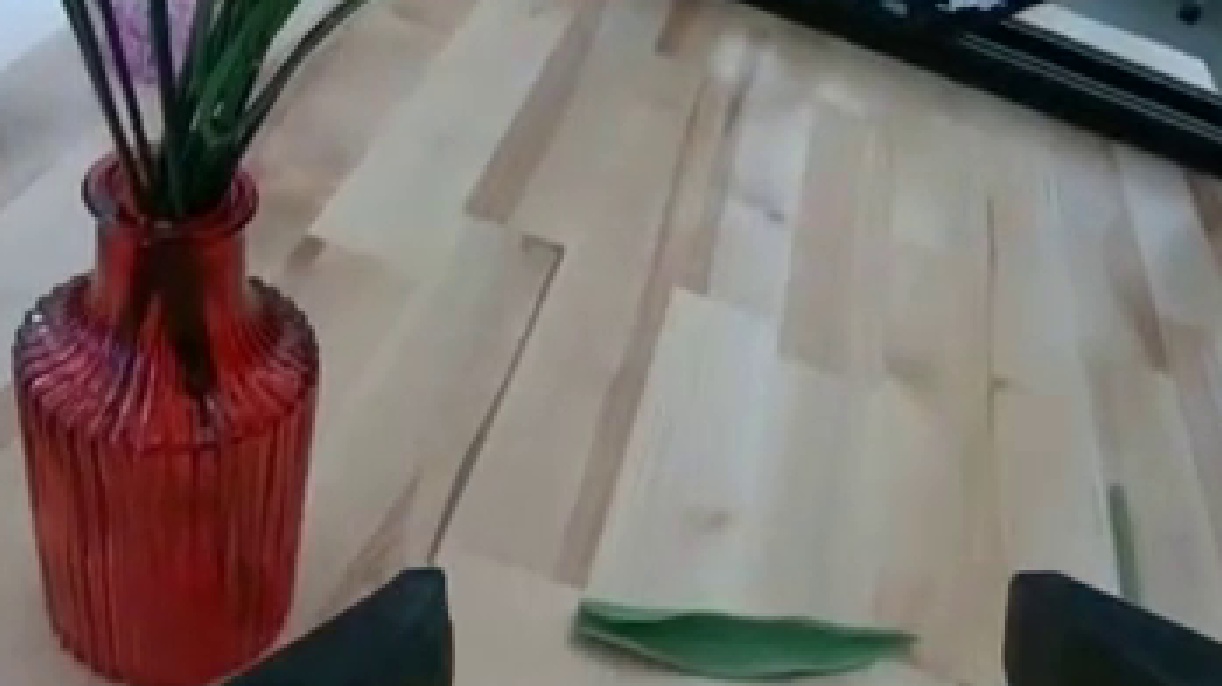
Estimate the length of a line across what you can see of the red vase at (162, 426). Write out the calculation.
True span ~ 5.6 cm
Edge pixels: (19, 412), (308, 441)
Span in the image = sqrt((308 - 19)**2 + (441 - 412)**2) = 290 px
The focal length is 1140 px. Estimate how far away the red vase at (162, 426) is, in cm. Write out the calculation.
Distance from the camera = focal length * true span / span in the image = 1140 * 5.6 / 290 = 22.0 cm
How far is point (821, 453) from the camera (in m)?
0.395
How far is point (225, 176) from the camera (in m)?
0.204
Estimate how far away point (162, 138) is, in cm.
19.7
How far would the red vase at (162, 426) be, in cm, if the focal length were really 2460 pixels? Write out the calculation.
Distance from the camera = focal length * true span / span in the image = 2460 * 5.6 / 290 = 47.5 cm
